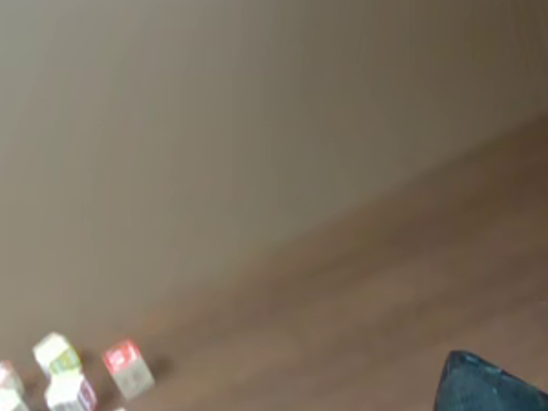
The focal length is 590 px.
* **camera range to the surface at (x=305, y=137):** 64.4 cm
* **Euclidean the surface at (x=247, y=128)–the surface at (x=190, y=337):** 21.8 cm
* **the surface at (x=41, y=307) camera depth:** 61.0 cm
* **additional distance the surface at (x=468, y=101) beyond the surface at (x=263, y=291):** 9.5 cm
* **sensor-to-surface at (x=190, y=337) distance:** 56.2 cm
